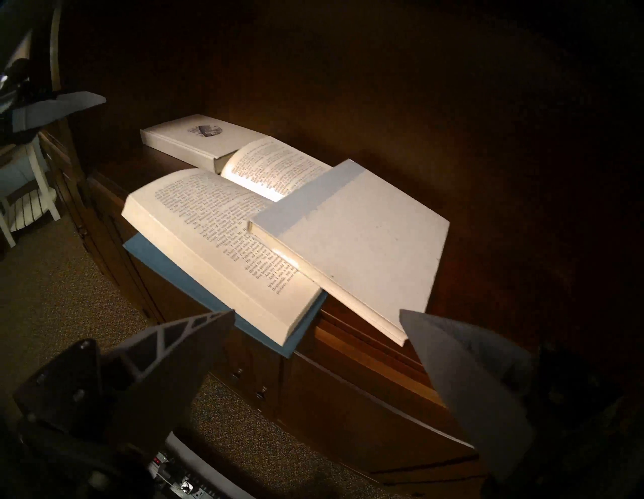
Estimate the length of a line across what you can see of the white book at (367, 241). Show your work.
Physical span ≈ 19.6 cm
Endpoints: (297, 190), (431, 288)
Span in pixels = √((431 - 297)² + (288 - 190)²) = 166 px
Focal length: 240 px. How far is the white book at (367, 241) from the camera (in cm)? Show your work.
Distance = focal length × physical span / span in pixels = 240 × 19.6 / 166 = 28.3 cm
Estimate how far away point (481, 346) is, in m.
0.07
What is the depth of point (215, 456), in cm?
67.1
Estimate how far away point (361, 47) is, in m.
0.33
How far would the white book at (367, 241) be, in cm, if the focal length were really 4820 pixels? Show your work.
Distance = focal length × physical span / span in pixels = 4820 × 19.6 / 166 = 569.1 cm
